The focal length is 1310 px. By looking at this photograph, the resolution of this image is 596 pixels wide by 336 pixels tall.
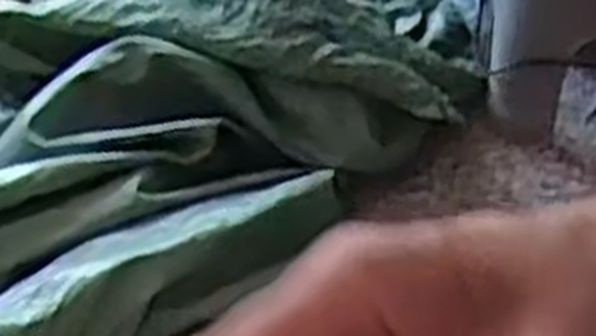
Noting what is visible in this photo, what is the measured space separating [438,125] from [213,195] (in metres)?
0.250

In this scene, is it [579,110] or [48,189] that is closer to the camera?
[48,189]

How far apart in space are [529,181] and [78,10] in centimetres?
47.8

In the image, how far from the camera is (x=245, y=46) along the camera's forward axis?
4.132ft

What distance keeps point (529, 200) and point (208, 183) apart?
320mm

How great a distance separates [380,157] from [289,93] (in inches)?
4.31

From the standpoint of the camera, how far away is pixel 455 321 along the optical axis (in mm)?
273

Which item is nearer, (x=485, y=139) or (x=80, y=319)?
(x=80, y=319)

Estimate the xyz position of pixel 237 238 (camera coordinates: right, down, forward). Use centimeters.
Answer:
(-5.2, 6.1, 111.8)

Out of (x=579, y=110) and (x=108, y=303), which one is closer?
(x=108, y=303)

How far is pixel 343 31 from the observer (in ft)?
4.199

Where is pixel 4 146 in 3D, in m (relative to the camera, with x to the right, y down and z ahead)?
(-0.280, -0.021, 1.243)

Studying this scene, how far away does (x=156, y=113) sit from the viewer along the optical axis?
1244 mm

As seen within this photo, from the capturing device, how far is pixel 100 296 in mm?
1105

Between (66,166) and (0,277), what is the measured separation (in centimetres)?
12.4

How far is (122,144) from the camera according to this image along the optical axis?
4.032 feet

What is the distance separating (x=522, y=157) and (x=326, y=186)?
0.750ft

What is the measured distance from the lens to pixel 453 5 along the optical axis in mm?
1436

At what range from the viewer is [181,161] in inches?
47.91

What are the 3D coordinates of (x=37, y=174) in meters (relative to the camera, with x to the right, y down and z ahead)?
(-0.238, 0.006, 1.194)

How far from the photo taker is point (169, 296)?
112.5cm
